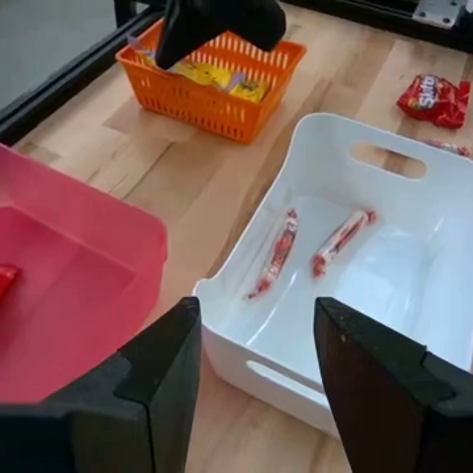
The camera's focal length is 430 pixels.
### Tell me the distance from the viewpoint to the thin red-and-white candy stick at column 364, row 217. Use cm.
Close to 34.5 centimetres.

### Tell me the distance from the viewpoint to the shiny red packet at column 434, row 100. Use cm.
Close to 43.5 centimetres.

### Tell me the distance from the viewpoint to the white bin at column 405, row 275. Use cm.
Close to 32.4 centimetres.

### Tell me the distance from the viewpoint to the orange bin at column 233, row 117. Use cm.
Close to 38.6 centimetres.

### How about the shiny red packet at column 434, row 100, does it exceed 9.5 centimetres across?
No

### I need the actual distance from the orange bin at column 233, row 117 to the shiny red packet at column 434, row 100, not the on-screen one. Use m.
Just about 0.216 metres.

